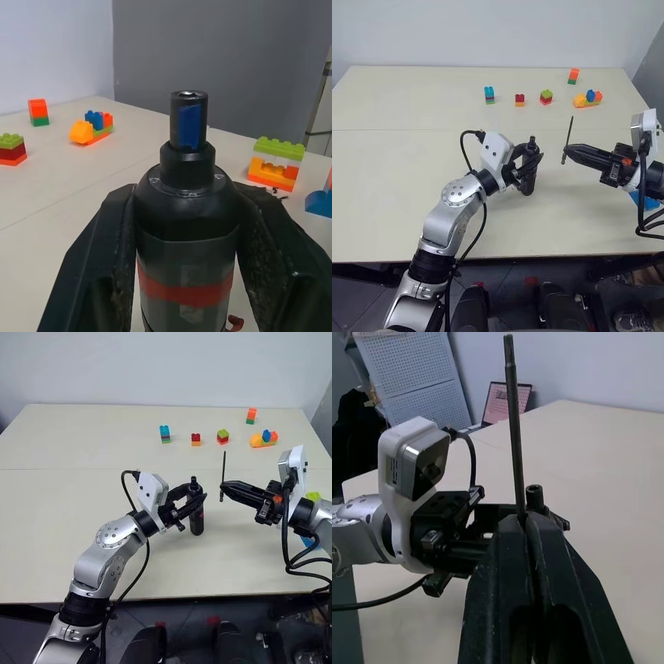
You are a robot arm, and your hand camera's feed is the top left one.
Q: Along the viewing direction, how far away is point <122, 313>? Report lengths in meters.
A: 0.064m
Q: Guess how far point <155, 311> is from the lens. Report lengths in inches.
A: 3.5in
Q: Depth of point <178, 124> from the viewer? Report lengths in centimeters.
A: 7.4cm
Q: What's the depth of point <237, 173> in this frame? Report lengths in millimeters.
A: 405mm
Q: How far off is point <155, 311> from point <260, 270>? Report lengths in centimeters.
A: 4.0cm
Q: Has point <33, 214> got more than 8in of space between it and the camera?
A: Yes
